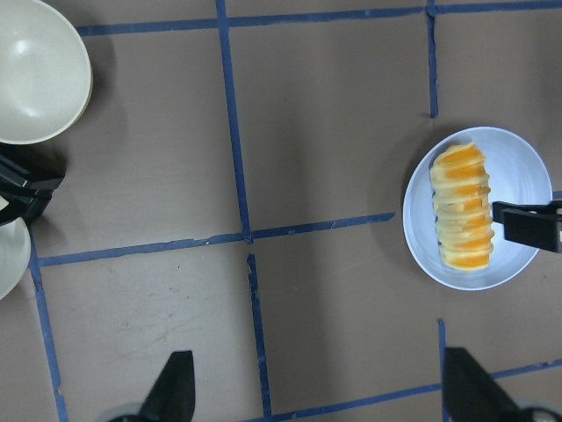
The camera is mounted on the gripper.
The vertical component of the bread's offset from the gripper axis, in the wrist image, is 1.2 cm up.
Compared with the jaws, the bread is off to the right.
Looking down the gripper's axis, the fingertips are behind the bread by 31.9 cm.
